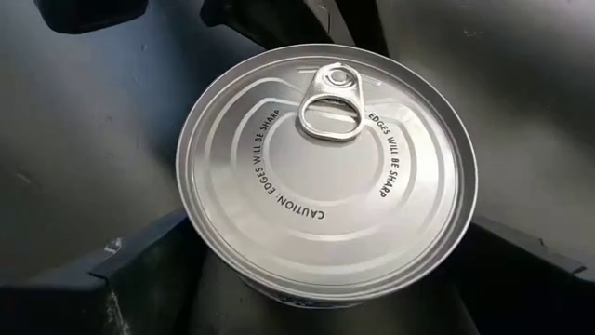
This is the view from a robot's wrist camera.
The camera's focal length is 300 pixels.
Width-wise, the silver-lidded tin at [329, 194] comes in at 8.2 cm.
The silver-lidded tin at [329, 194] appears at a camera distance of 8.2 cm.
